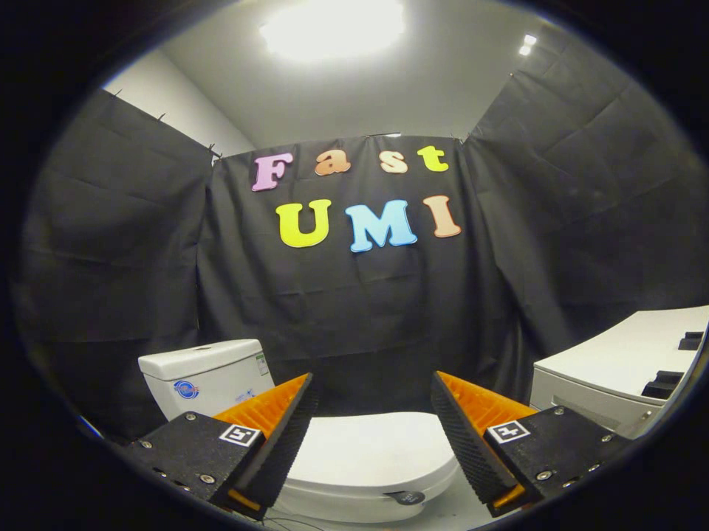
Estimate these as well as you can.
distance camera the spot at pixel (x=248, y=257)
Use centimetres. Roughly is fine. Estimated at 127 cm.
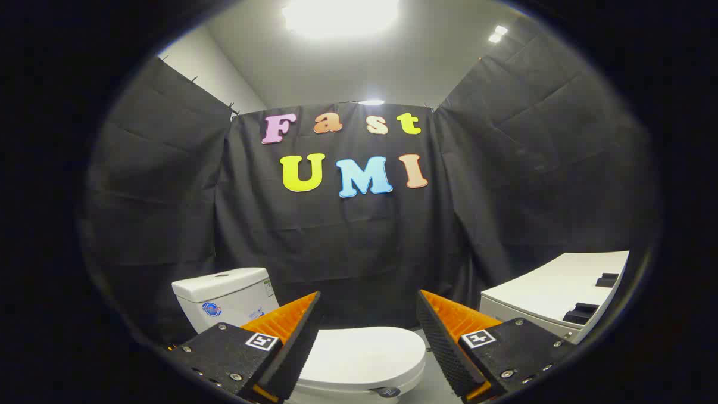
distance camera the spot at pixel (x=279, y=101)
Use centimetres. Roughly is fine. Estimated at 238 cm.
